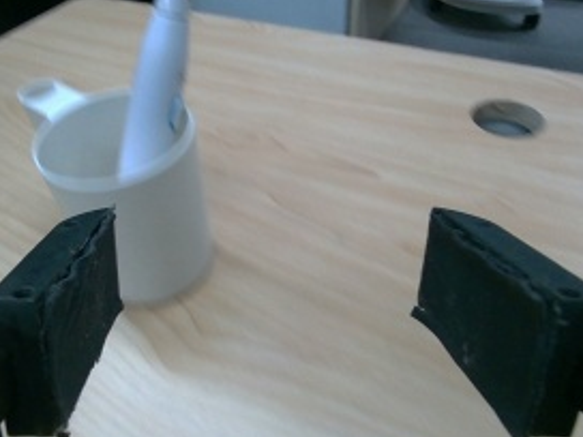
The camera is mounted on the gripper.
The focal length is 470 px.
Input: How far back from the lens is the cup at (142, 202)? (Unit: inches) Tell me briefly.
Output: Roughly 8.2 inches from the viewpoint.
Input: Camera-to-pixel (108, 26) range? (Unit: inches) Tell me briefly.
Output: It's roughly 20.3 inches from the lens.
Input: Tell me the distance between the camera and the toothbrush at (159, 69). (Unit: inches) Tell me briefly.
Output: 8.0 inches or so.
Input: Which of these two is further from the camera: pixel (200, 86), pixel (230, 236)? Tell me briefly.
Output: Pixel (200, 86) is more distant.
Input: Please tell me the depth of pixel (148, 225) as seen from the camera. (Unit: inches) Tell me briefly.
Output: It's about 8.6 inches away.
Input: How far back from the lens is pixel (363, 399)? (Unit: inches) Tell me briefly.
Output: Close to 8.7 inches.
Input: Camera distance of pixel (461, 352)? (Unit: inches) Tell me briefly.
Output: I'd say 3.7 inches.
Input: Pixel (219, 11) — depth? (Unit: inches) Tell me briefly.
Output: 61.2 inches or so.
